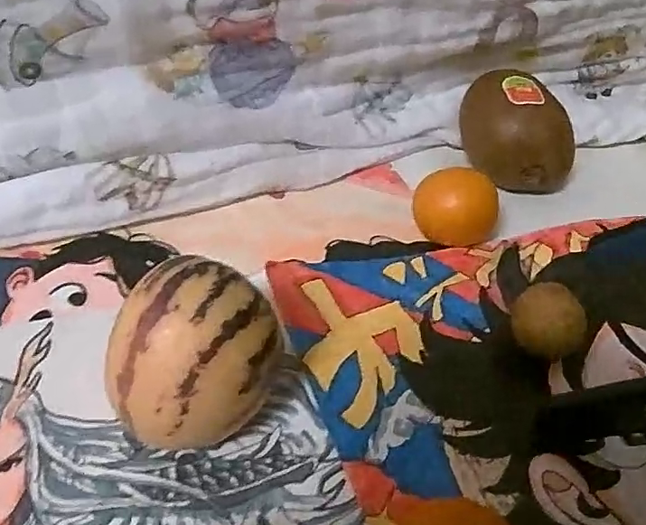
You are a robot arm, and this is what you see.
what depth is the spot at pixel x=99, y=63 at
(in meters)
0.245 meters

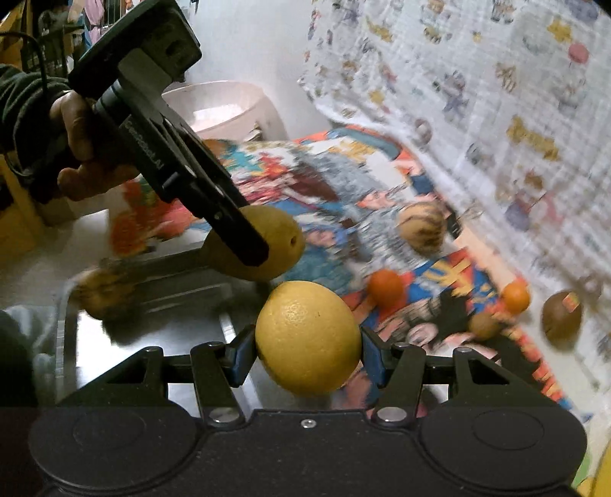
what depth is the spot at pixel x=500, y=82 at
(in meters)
0.230 meters

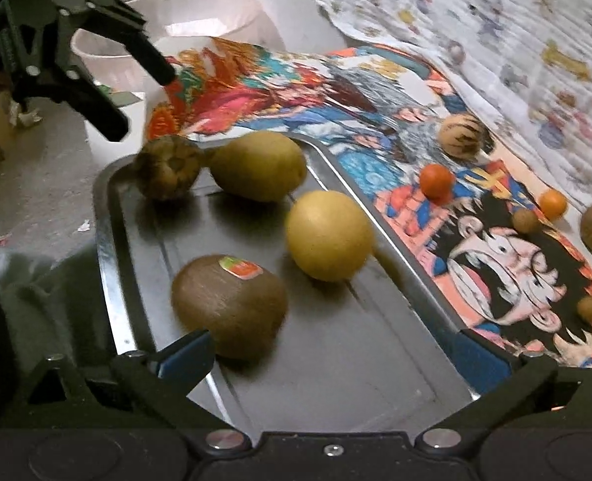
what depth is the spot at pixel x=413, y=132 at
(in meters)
0.409 meters

